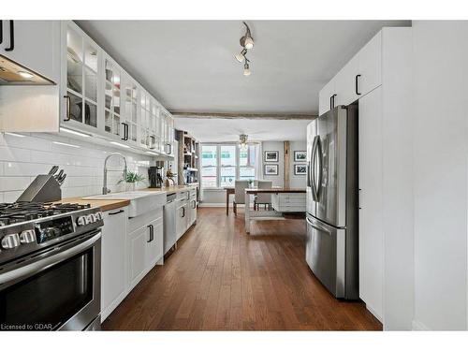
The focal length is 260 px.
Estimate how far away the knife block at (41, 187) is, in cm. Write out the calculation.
Edge pixels: (17, 199), (61, 199)
True span ≈ 30.9 cm
Apparent span = 61 - 17 = 44 px
Depth = focal length * true span / apparent span = 260 * 30.9 / 44 = 182.6 cm
